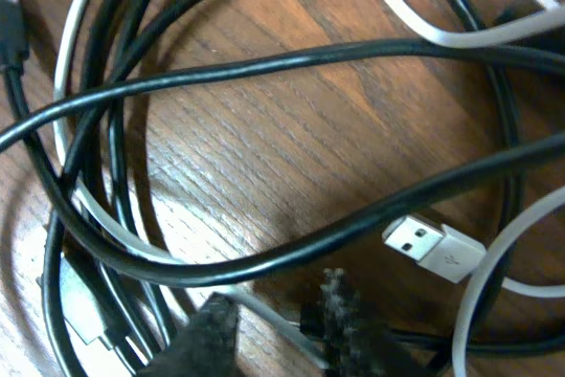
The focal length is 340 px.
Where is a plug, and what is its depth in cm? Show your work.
Pixel: (442, 249)
Opposite edges: (423, 266), (443, 226)
Size in pixels = √((443 − 423)² + (266 − 226)²) = 45 px
True size ≈ 1.4 cm
Distance from the camera = focal length × true size / size in pixels = 340 × 1.4 / 45 = 10.6 cm
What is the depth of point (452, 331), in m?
0.106
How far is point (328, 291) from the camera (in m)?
0.083
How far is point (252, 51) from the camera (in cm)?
10.8
